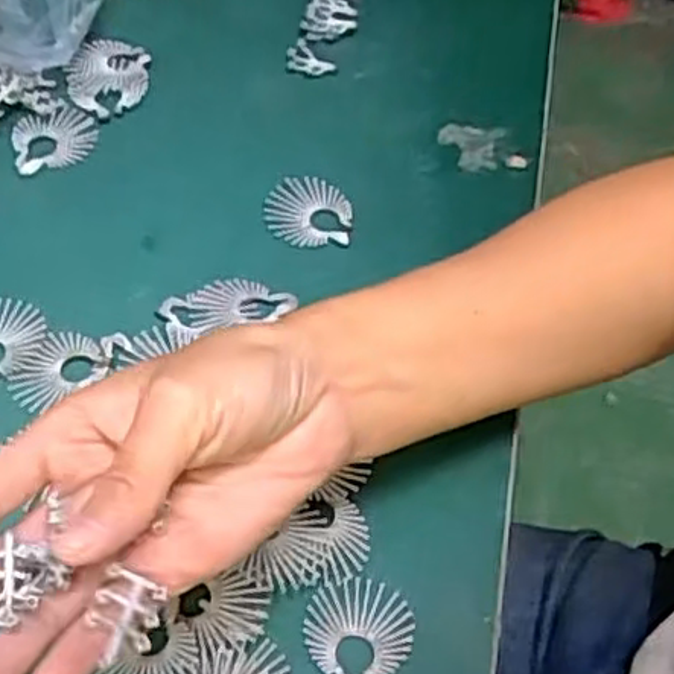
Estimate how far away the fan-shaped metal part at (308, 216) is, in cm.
45.6
